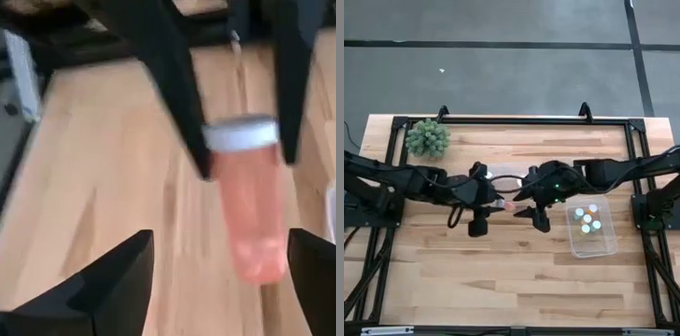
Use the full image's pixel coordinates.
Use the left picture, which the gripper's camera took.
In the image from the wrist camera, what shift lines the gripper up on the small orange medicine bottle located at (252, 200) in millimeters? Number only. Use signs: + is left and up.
[-10, +9]
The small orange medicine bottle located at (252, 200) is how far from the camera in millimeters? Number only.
118
